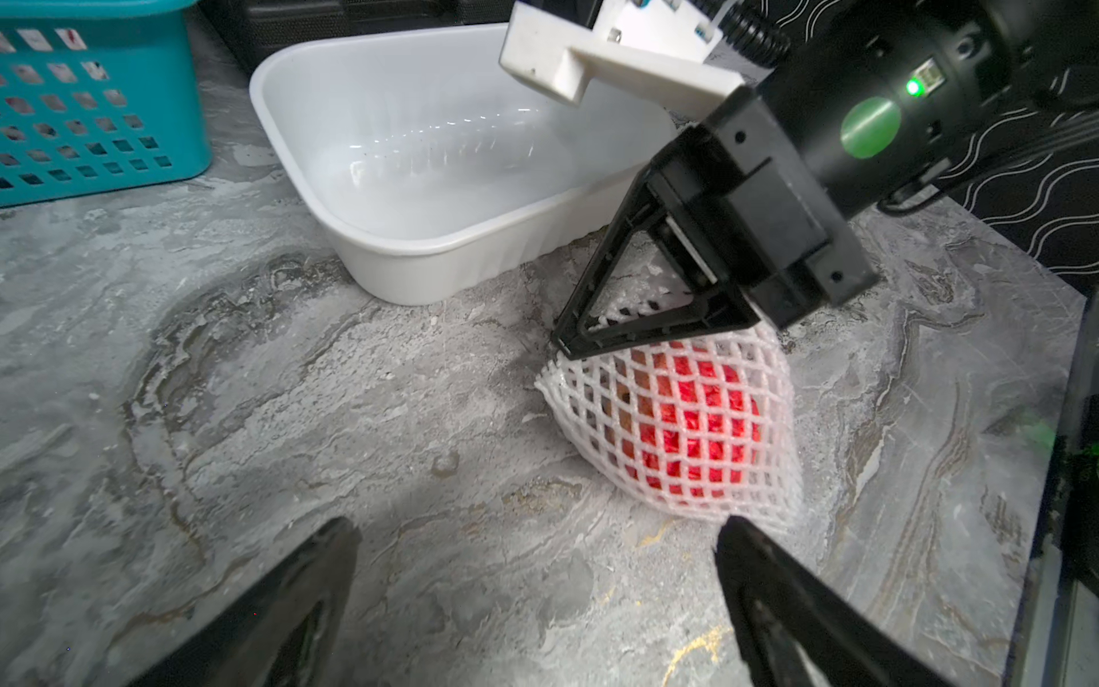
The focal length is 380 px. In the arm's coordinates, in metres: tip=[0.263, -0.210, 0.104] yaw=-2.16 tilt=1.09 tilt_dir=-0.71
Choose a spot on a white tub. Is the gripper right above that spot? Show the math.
White tub: pixel (452, 175)
Going straight down, the gripper lands at: (494, 572)
Error right in the image ≈ -0.049 m
Error up in the image ≈ 0.235 m
Image right, in the arm's axes = (cos(yaw), sin(yaw)) = (cos(-2.16), sin(-2.16)) = (-0.556, -0.831)
Image up, in the arm's axes = (-sin(yaw), cos(yaw)) = (0.831, -0.556)
Move = error right * image right + error up * image up = -0.049 * (-0.556, -0.831) + 0.235 * (0.831, -0.556) = (0.223, -0.090) m
New position = tip + move = (0.263, -0.210) + (0.223, -0.090) = (0.486, -0.300) m
Length of the move = sqrt(0.223^2 + (-0.090)^2) = 0.240 m
Lined up (within 0.02 m)? 0.240 >= 0.02, so no
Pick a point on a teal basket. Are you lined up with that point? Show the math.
Teal basket: pixel (101, 110)
Going straight down, the gripper lands at: (494, 572)
Error right in the image ≈ -0.206 m
Error up in the image ≈ 0.169 m
Image right, in the arm's axes = (cos(yaw), sin(yaw)) = (cos(-2.16), sin(-2.16)) = (-0.556, -0.831)
Image up, in the arm's axes = (-sin(yaw), cos(yaw)) = (0.831, -0.556)
Move = error right * image right + error up * image up = -0.206 * (-0.556, -0.831) + 0.169 * (0.831, -0.556) = (0.255, 0.077) m
New position = tip + move = (0.263, -0.210) + (0.255, 0.077) = (0.518, -0.133) m
Length of the move = sqrt(0.255^2 + 0.077^2) = 0.266 m
Lined up (within 0.02 m)? 0.266 >= 0.02, so no
